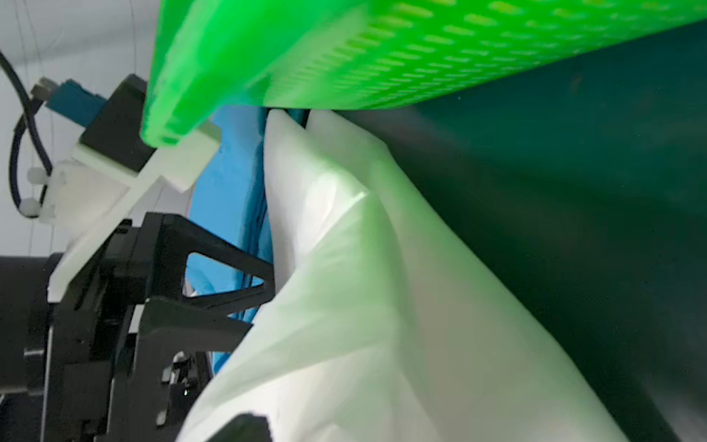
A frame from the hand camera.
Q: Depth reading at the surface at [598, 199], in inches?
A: About 4.9 in
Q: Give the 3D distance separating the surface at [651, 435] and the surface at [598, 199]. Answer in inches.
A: About 2.2 in
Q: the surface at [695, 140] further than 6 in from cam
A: No
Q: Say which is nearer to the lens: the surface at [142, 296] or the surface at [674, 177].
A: The surface at [674, 177]
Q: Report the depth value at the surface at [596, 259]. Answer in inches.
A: About 4.8 in
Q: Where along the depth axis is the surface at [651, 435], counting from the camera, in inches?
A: About 4.1 in
